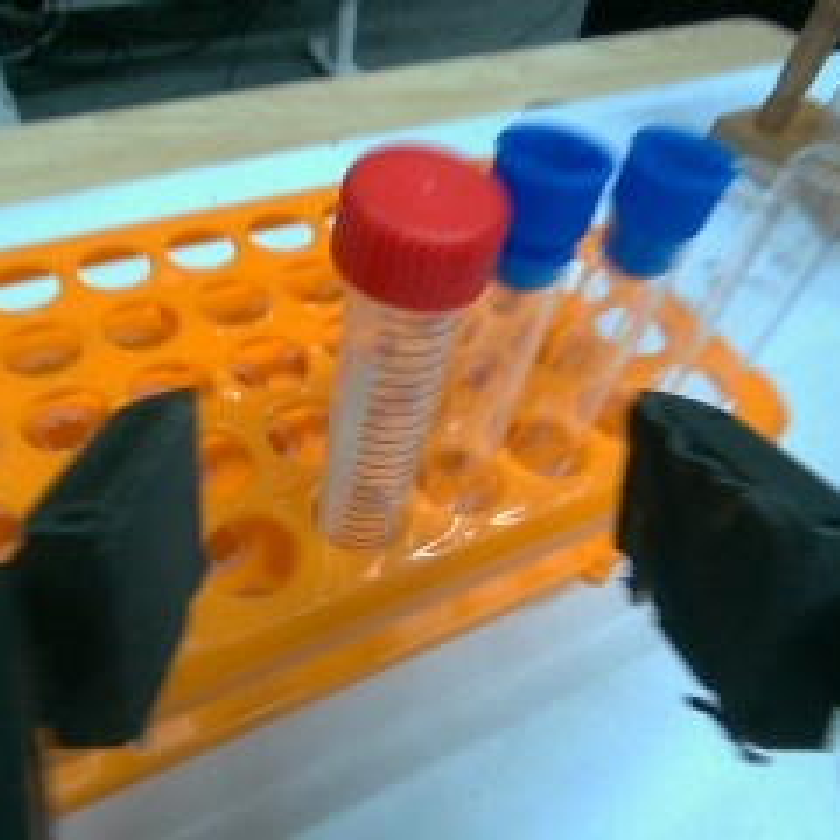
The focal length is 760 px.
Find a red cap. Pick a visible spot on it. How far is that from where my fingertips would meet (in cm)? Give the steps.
Where the fingertips would meet: at (407, 471), depth ~ 11.4 cm
Red cap: at (421, 211), depth ~ 8.9 cm
Forward = object depth - fingertip depth = 8.9 - 11.4 = -2.5 cm
Right of the fingertips ~ 0.0 cm
Down from the fingertips ~ -3.2 cm
Total distance = sqrt(forward**2 + right**2 + down**2) = sqrt((-2.5)**2 + 0.0**2 + (-3.2)**2) = 4.1 cm
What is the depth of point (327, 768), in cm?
16.1
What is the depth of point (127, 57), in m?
1.721
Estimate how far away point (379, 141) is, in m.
0.343
